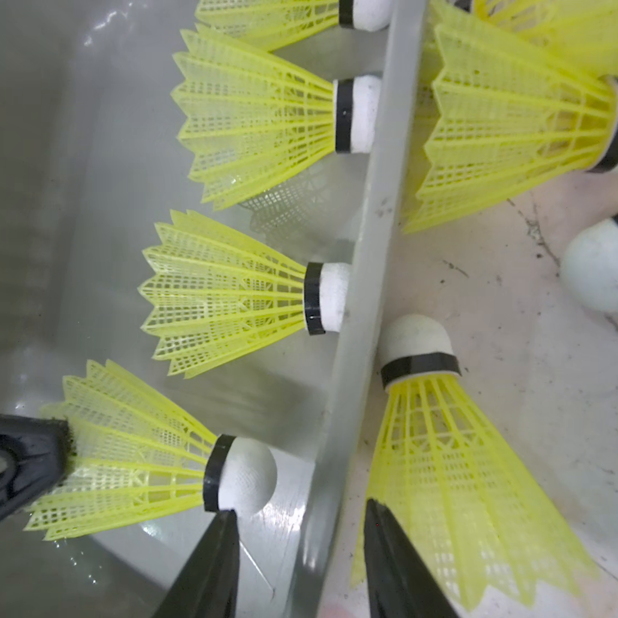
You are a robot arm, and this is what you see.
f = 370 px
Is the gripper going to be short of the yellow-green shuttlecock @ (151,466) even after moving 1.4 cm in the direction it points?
yes
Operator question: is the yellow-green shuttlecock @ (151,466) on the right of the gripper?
no
